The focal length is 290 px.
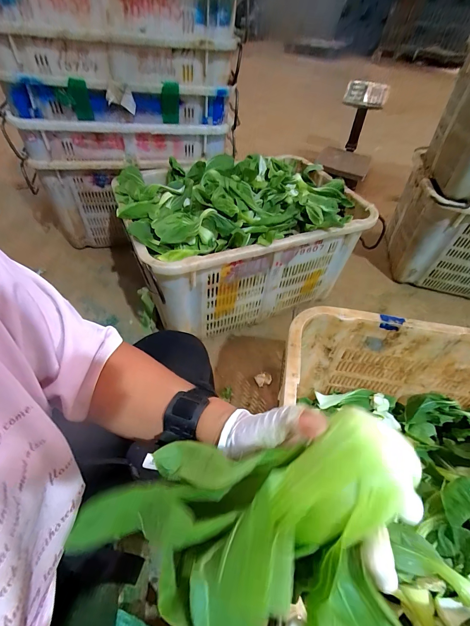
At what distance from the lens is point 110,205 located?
1028 mm

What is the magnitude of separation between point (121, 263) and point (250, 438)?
1.08m

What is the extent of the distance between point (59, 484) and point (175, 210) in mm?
643

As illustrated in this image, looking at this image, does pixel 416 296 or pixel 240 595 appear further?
pixel 416 296

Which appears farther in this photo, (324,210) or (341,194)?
(341,194)

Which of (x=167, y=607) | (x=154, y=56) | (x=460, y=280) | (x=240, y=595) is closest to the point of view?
(x=240, y=595)

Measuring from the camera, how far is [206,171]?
0.87 meters

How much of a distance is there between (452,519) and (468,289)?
91.2 cm

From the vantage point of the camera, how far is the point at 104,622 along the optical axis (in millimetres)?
368

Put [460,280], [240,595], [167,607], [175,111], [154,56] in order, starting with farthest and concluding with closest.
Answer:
[460,280] > [175,111] > [154,56] > [167,607] > [240,595]

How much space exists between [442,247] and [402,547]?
92.8 centimetres

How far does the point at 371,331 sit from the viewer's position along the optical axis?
581 millimetres

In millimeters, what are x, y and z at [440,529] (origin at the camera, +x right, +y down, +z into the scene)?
(330, 347, 471)

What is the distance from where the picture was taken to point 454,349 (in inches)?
23.01

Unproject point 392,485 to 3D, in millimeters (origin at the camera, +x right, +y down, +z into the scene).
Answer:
(87, 95, 162)

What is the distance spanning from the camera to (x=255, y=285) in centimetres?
80.6

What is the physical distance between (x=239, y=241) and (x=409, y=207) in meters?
0.81

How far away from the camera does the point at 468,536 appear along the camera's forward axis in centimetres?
44.9

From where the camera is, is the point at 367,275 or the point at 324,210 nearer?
the point at 324,210

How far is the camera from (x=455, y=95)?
3.088 feet

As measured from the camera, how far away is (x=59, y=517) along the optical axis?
0.26 meters

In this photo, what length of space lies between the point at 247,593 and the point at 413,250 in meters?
1.18

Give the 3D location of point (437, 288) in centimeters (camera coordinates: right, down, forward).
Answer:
(77.8, -9.5, 112.8)
